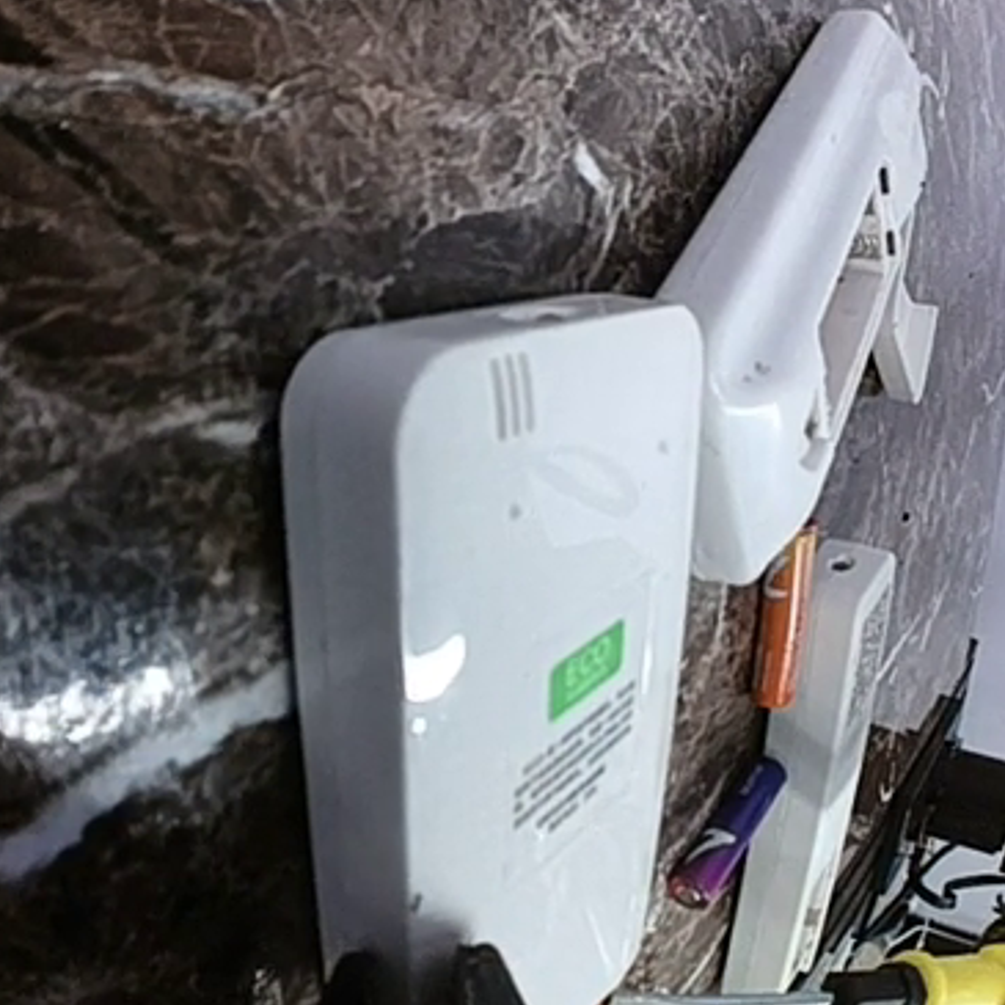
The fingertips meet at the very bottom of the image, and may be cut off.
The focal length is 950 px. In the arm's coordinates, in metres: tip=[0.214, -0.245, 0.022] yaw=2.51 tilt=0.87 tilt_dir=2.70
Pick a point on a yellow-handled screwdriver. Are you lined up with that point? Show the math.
Yellow-handled screwdriver: at (912, 998)
Going straight down, the gripper lands at: (420, 986)
Gap right in the image ≈ 0.089 m
Gap up in the image ≈ -0.057 m
Image right, in the arm's axes = (cos(yaw), sin(yaw)) = (cos(2.51), sin(2.51)) = (-0.807, 0.590)
Image up, in the arm's axes = (-sin(yaw), cos(yaw)) = (-0.590, -0.807)
Move = gap right × image right + gap up × image up = 0.089 × (-0.807, 0.590) + (-0.057) × (-0.590, -0.807) = (-0.038, 0.099) m
Goal = tip + move = (0.214, -0.245) + (-0.038, 0.099) = (0.176, -0.146) m
Length of the move = √((-0.038)² + 0.099²) = 0.106 m
Lined up (within 0.02 m)? 0.106 ≥ 0.02, so no
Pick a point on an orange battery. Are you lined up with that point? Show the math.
Orange battery: at (772, 662)
Going straight down, the gripper lands at: (420, 986)
Gap right in the image ≈ 0.125 m
Gap up in the image ≈ -0.012 m (measured parallel to the ground, though from here the point appears above the landing spot)
Image right, in the arm's axes = (cos(yaw), sin(yaw)) = (cos(2.51), sin(2.51)) = (-0.807, 0.590)
Image up, in the arm's axes = (-sin(yaw), cos(yaw)) = (-0.590, -0.807)
Move = gap right × image right + gap up × image up = 0.125 × (-0.807, 0.590) + (-0.012) × (-0.590, -0.807) = (-0.094, 0.083) m
Goal = tip + move = (0.214, -0.245) + (-0.094, 0.083) = (0.120, -0.162) m
Length of the move = √((-0.094)² + 0.083²) = 0.125 m
Lined up (within 0.02 m)? 0.125 ≥ 0.02, so no
